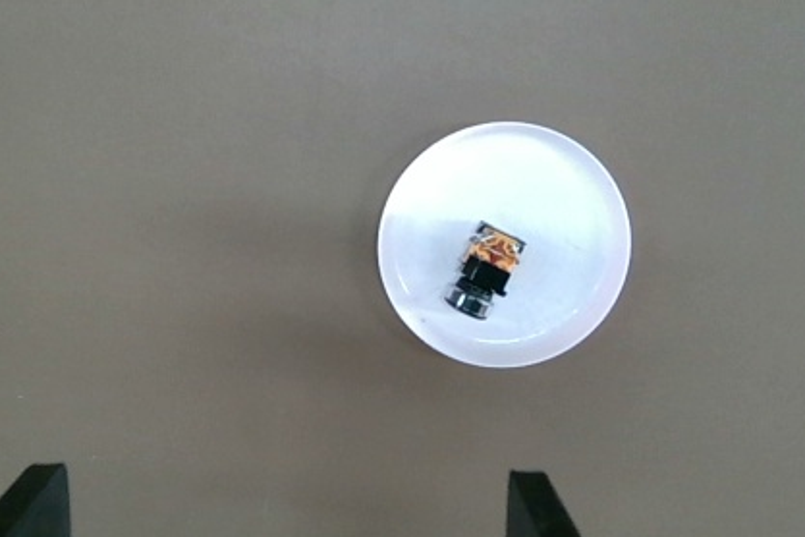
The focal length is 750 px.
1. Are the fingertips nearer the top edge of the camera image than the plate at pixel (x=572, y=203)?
no
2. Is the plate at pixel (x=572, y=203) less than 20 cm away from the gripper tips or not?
no
